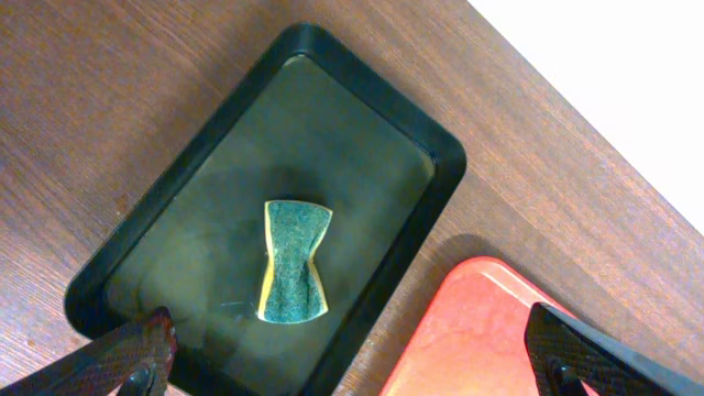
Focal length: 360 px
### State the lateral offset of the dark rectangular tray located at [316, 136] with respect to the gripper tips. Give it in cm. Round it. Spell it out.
three centimetres to the left

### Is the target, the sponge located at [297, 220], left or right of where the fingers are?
left

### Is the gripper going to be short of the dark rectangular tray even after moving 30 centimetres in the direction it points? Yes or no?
no

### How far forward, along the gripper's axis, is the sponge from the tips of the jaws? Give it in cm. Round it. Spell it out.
seventeen centimetres

